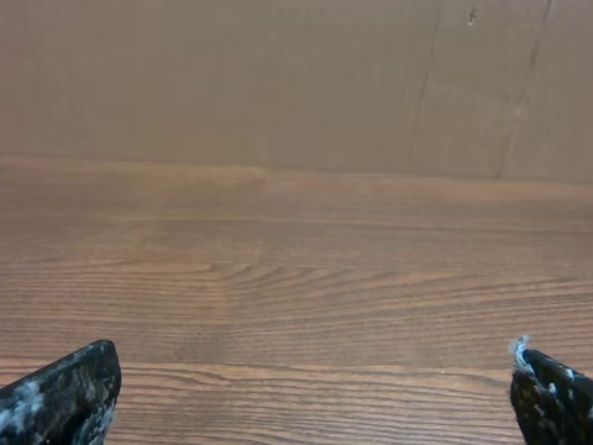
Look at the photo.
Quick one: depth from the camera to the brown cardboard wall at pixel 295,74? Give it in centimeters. About 55.7cm.
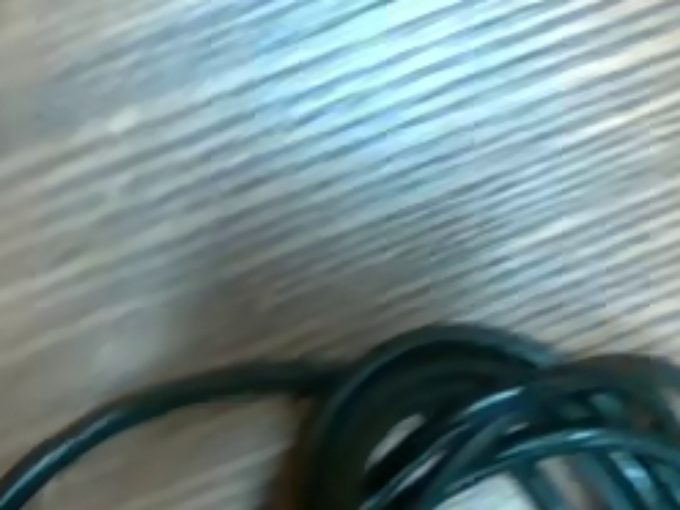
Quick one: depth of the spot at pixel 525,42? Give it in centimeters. About 15.0cm.
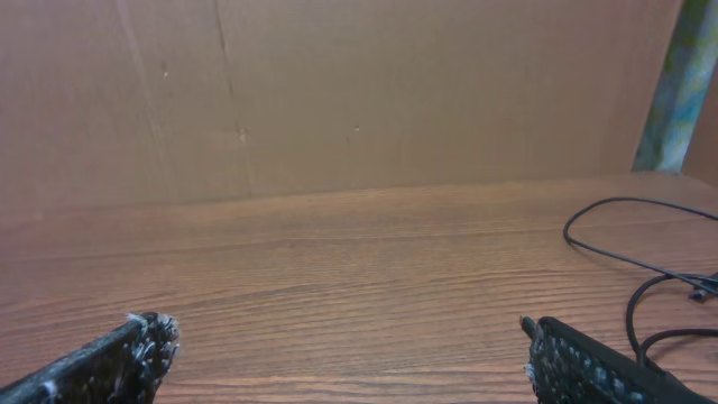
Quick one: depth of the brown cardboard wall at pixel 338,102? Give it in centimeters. About 57.7cm.
